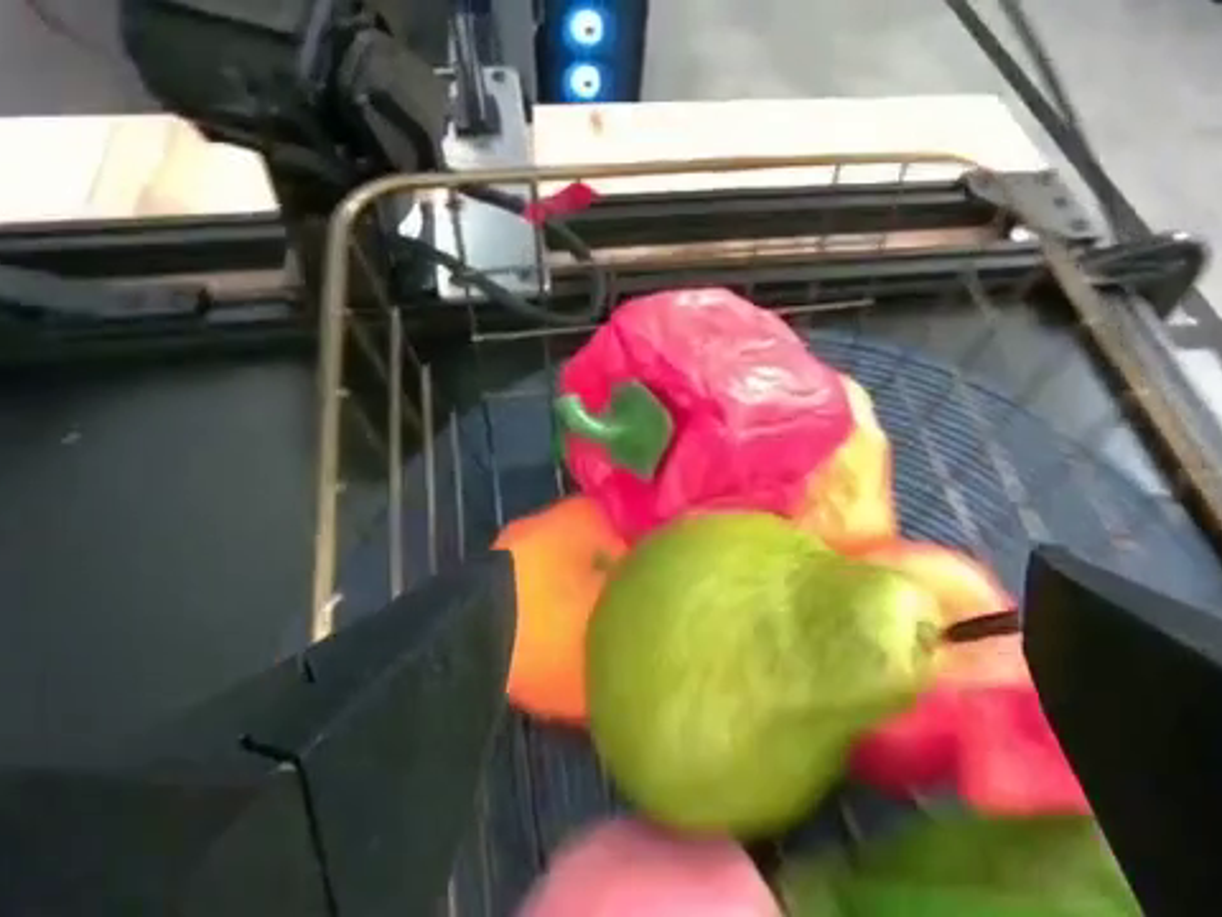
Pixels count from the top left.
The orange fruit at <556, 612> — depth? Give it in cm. 22 cm, roughly.
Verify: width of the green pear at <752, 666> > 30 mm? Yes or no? yes
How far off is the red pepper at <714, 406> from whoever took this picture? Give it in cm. 20 cm or so.
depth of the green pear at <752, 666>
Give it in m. About 0.17 m.
